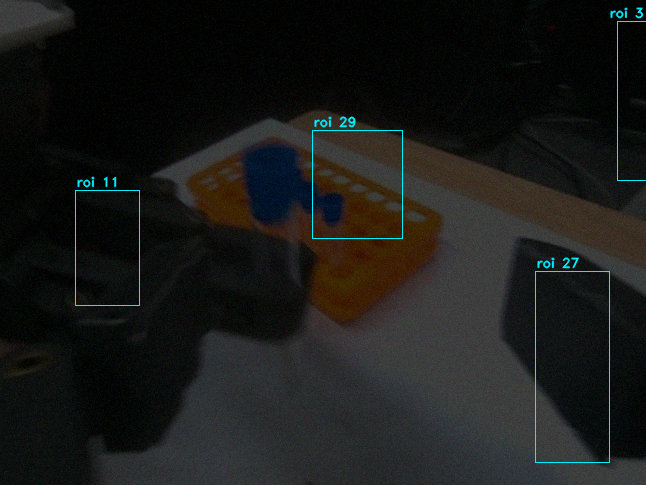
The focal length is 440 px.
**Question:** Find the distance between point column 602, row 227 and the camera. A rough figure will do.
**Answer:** 44 cm.

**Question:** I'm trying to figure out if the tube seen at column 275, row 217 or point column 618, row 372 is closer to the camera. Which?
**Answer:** Point column 618, row 372.

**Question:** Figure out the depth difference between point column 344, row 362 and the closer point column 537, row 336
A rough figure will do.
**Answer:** 24 cm.

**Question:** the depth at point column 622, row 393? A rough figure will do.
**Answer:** 6 cm.

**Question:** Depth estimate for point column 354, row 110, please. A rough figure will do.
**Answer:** 164 cm.

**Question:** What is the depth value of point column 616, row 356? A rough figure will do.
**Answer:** 6 cm.

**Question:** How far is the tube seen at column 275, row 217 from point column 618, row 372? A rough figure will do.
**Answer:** 9 cm.

